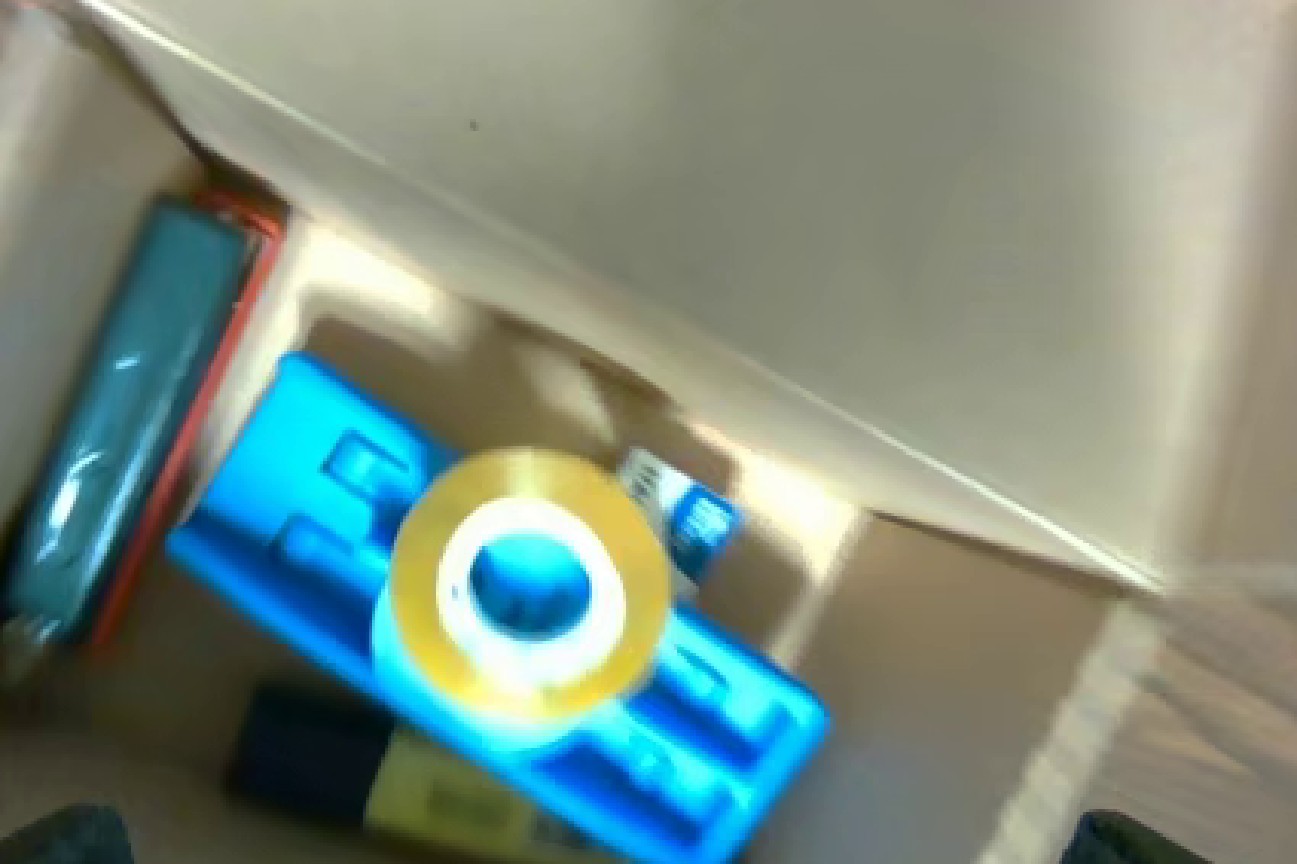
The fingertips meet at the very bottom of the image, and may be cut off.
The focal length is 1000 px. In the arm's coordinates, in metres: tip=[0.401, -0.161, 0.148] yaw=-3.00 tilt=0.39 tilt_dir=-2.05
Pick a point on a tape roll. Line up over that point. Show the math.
Tape roll: at (529, 560)
Where the gripper would land: (460, 613)
Error right in the image ≈ 0.015 m
Error up in the image ≈ 0.010 m
Image right, in the arm's axes = (cos(yaw), sin(yaw)) = (cos(-3.00), sin(-3.00)) = (-0.990, -0.141)
Image up, in the arm's axes = (-sin(yaw), cos(yaw)) = (0.141, -0.990)
Move = error right × image right + error up × image up = 0.015 × (-0.990, -0.141) + 0.010 × (0.141, -0.990) = (-0.013, -0.012) m
Goal = tip + move = (0.401, -0.161) + (-0.013, -0.012) = (0.388, -0.173) m
Distance to move = √((-0.013)² + (-0.012)²) = 0.018 m
Lined up already (within 0.02 m)? 0.018 < 0.02, so yes
